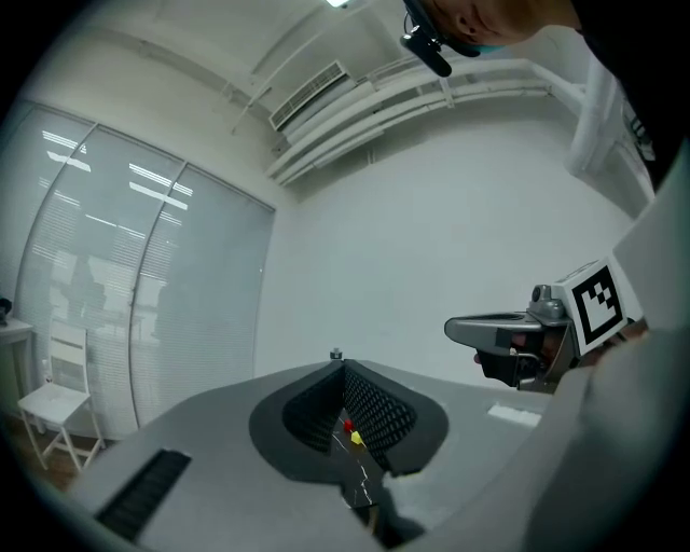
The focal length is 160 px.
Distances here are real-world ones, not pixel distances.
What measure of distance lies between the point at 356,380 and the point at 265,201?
2082mm

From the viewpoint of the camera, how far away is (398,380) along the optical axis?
0.073m

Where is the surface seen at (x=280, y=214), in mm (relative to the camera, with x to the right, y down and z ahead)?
(-778, -775, 1855)

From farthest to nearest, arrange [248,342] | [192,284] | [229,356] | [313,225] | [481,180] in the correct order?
[313,225] > [248,342] > [229,356] > [192,284] > [481,180]

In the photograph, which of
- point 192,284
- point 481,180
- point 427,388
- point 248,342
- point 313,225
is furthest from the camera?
point 313,225

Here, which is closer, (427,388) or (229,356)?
(427,388)

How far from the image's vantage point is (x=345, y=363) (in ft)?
0.328

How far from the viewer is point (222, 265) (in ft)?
4.244

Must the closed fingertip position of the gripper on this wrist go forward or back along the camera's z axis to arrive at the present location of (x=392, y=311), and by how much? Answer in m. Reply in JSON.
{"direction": "forward", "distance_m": 0.916}

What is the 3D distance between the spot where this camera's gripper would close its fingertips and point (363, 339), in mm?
1057

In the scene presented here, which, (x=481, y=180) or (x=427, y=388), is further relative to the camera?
(x=481, y=180)

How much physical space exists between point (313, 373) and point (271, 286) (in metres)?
1.743

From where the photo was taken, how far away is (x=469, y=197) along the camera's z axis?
0.878 m

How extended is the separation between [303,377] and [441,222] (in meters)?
1.190

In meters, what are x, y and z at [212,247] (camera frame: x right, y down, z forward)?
(-1.188, -0.268, 1.231)

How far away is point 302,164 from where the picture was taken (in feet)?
5.213

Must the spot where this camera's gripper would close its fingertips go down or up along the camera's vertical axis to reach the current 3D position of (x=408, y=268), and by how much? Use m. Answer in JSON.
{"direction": "up", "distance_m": 0.106}

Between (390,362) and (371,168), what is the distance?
173.2 cm

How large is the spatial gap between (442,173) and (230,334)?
2252 mm

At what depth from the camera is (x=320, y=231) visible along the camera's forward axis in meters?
1.642

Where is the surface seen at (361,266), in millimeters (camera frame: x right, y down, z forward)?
(135, -78, 1248)

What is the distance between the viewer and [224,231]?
1329 mm

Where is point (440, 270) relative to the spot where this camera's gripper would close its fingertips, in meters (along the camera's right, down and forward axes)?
(0.579, -0.095, 0.801)

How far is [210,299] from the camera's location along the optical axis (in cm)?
117.4

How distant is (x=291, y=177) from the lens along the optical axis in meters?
1.775

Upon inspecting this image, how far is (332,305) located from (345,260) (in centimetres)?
39.2
